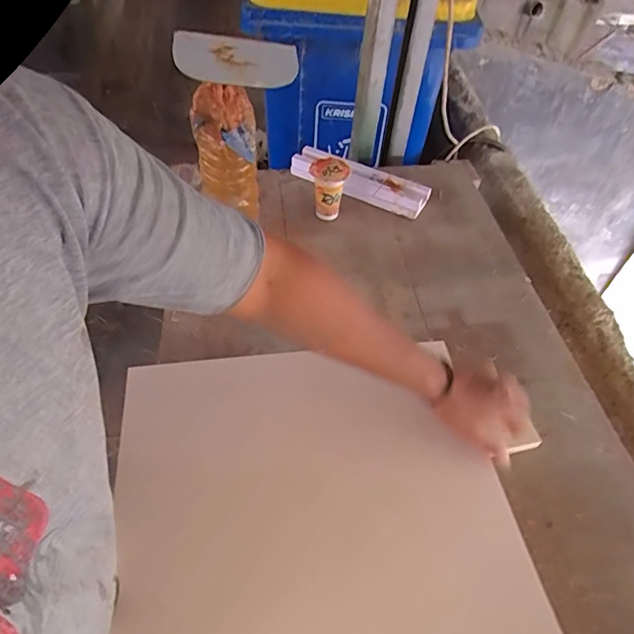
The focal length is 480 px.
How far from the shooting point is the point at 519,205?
131.1cm

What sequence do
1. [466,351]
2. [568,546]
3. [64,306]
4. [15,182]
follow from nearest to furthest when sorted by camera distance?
1. [15,182]
2. [64,306]
3. [568,546]
4. [466,351]

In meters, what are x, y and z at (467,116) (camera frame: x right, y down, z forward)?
(0.514, -0.686, 1.640)

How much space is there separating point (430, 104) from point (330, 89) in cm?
32.3

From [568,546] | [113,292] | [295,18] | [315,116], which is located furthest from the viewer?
[315,116]

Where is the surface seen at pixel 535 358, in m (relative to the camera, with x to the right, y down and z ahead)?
(0.321, 0.061, 0.704)

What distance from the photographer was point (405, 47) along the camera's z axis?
914mm

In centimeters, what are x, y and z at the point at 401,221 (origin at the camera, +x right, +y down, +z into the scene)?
(15.9, -17.8, 90.2)

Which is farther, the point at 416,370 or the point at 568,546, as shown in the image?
the point at 568,546

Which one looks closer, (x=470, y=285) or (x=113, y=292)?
(x=113, y=292)

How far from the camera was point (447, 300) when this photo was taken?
2.577ft

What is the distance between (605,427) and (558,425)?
0.057 meters

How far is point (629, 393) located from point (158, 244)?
991mm

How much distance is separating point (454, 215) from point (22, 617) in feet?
2.783

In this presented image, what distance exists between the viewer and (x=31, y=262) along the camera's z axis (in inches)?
9.45

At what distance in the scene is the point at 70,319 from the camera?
274 mm

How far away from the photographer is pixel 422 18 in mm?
847

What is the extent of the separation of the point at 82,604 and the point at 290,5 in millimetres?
1218

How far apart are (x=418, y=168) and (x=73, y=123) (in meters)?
0.854

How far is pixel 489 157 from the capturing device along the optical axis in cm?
143.2

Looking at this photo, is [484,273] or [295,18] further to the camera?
[295,18]

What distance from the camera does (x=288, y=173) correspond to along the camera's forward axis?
970mm

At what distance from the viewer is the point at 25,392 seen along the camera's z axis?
0.236m
